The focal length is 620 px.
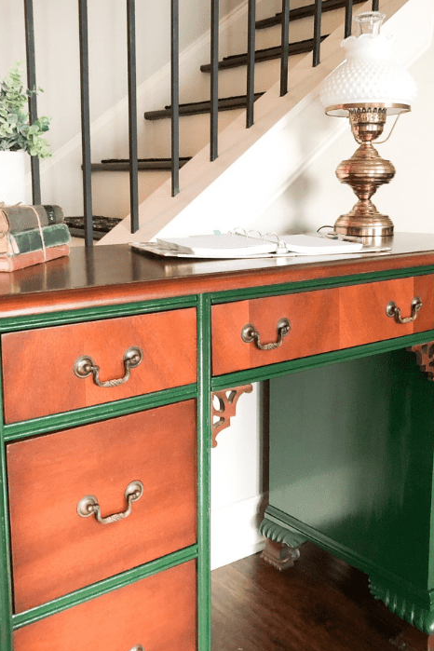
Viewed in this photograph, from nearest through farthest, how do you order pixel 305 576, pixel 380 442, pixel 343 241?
pixel 343 241 → pixel 380 442 → pixel 305 576

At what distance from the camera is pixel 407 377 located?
1420 mm

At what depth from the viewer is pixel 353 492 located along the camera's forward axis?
161 centimetres

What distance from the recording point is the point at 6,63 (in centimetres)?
217

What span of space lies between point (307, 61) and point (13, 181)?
1.03 meters

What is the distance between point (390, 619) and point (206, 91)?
2.09 m

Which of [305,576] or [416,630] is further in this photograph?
[305,576]

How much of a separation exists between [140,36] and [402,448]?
6.37ft

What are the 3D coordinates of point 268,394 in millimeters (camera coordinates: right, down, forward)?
(155, 206, 1876)

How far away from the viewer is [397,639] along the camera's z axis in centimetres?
153

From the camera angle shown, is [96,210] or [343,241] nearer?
[343,241]

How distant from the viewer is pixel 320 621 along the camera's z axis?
1.61 metres

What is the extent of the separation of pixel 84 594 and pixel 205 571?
8.3 inches

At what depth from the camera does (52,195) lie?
238 cm

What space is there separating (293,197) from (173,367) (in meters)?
0.94

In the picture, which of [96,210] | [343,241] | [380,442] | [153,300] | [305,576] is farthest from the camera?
[96,210]

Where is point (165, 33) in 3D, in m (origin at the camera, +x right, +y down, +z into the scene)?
(-0.22, -1.23, 2.55)

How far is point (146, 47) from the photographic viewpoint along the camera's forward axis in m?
2.52

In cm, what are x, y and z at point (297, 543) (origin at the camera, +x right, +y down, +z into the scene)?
(23, 61, 178)

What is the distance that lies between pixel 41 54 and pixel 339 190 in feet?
4.21

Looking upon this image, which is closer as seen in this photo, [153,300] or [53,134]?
[153,300]

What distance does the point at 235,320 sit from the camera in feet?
3.15

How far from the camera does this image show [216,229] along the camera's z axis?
57.6 inches
